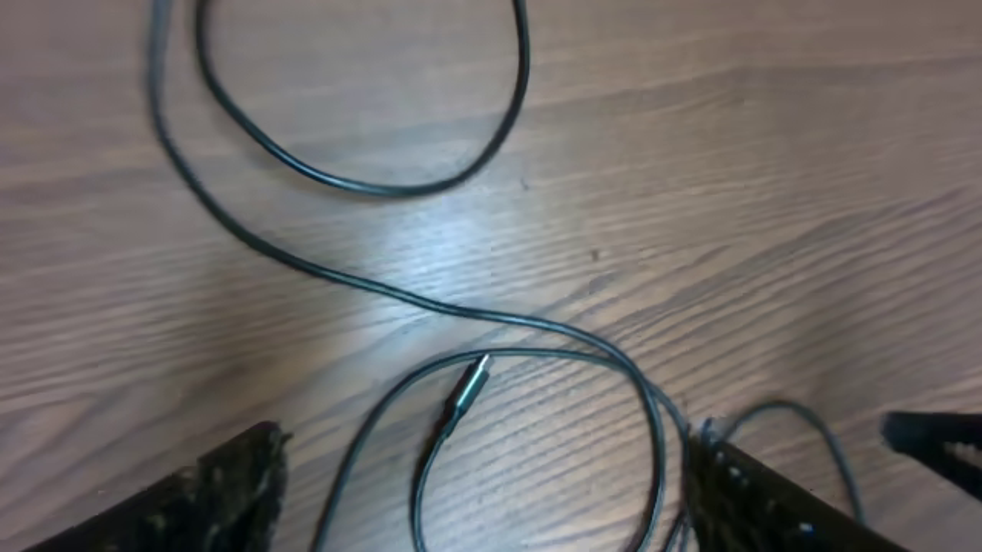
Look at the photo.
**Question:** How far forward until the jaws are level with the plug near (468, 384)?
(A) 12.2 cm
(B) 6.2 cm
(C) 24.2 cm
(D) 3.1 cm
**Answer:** (A) 12.2 cm

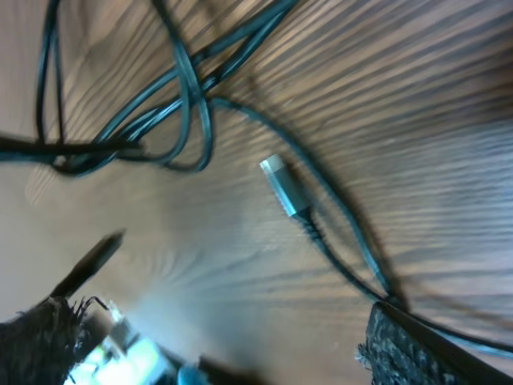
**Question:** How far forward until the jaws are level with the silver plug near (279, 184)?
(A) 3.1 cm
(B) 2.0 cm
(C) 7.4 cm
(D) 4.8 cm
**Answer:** (C) 7.4 cm

